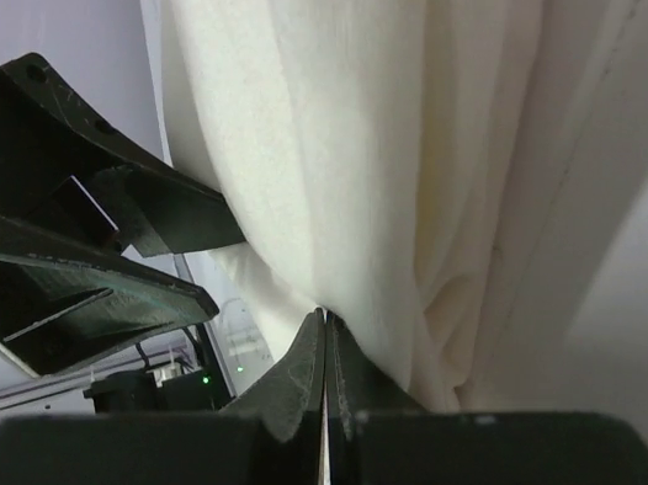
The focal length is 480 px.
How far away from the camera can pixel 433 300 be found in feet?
0.383

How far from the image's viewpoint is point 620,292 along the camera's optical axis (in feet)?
0.248

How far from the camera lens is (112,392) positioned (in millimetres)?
535

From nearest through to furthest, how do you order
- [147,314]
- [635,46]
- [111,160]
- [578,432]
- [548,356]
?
[578,432] → [635,46] → [548,356] → [147,314] → [111,160]

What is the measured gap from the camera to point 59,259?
164mm

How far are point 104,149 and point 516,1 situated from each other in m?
0.176

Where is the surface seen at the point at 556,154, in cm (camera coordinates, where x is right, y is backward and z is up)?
(4.0, -8.2, 1.5)

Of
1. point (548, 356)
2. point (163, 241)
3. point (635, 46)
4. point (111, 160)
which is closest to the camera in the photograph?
point (635, 46)

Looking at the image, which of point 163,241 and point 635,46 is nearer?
point 635,46

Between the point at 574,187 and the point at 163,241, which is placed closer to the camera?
the point at 574,187

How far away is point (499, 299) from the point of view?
10.3 centimetres

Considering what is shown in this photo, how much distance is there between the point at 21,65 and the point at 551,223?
0.706 ft

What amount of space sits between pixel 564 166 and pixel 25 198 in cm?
20.7

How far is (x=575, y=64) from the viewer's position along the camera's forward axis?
0.247 ft

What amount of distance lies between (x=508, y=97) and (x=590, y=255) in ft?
0.106

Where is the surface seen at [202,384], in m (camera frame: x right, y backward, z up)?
(-0.144, -0.570, -0.169)

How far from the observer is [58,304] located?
18.2 centimetres

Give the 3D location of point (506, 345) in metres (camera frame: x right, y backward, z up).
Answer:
(0.040, -0.103, -0.022)

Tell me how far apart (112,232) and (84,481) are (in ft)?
0.748

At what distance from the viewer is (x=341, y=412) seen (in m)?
0.074

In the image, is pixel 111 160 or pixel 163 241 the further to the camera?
pixel 163 241

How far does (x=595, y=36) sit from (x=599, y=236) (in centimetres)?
3.1

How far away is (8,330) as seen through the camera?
0.183 meters
